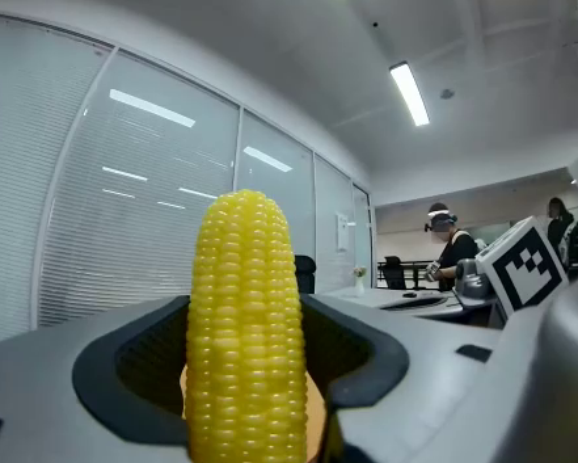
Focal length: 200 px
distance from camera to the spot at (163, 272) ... 0.97 m
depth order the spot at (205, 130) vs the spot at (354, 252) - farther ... the spot at (354, 252)
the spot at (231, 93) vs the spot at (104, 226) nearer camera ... the spot at (104, 226)
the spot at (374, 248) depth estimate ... 3.79 m
